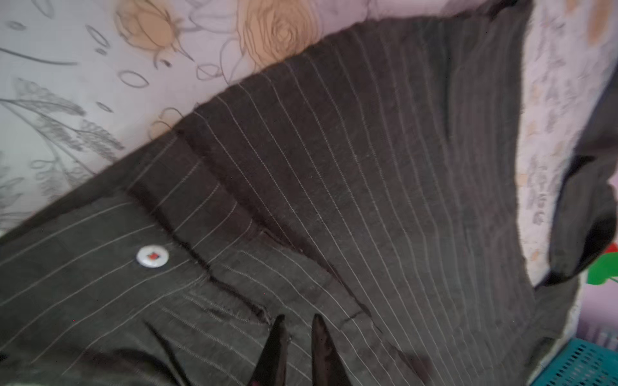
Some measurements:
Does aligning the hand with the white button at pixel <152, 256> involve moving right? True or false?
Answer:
False
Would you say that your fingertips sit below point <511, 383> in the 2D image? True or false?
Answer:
False
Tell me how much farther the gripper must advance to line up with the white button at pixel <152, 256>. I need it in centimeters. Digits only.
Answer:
1.4
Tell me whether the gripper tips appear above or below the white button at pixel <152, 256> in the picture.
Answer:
Below
